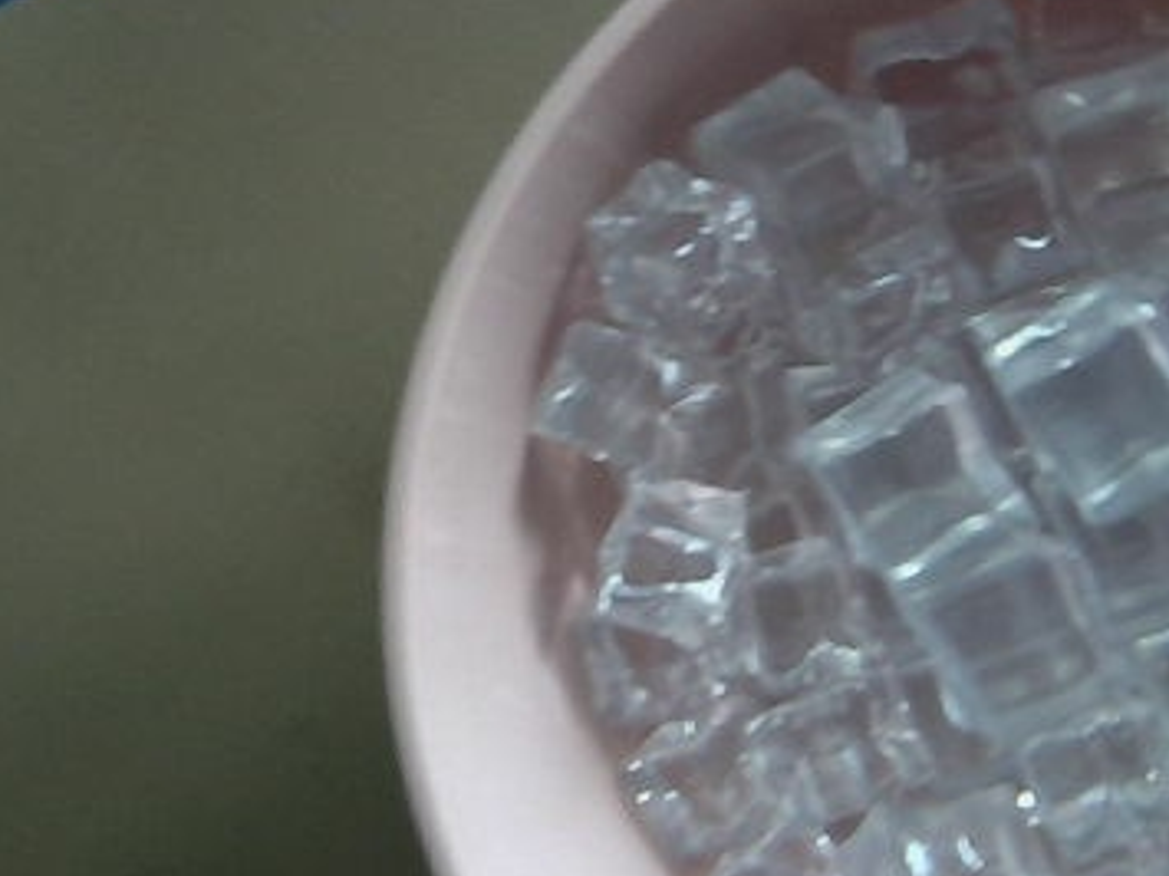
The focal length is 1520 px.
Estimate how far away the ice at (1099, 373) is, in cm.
21.3
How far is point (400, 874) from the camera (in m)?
0.291
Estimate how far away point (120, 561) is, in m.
0.297
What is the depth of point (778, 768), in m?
0.229
